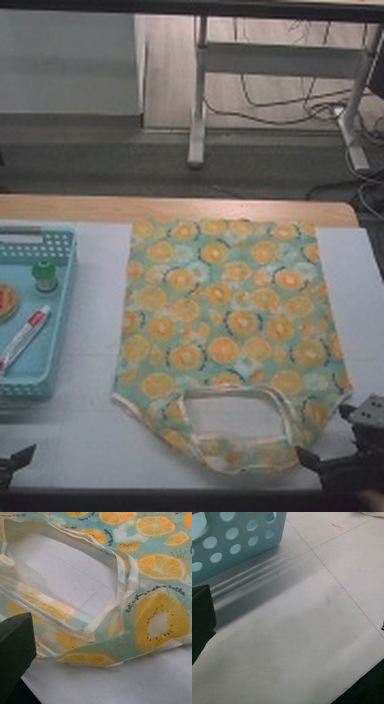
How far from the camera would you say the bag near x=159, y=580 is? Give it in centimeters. 15.3
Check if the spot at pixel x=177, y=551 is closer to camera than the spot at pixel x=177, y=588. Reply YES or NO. NO
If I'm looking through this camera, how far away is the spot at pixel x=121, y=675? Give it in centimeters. 12.7
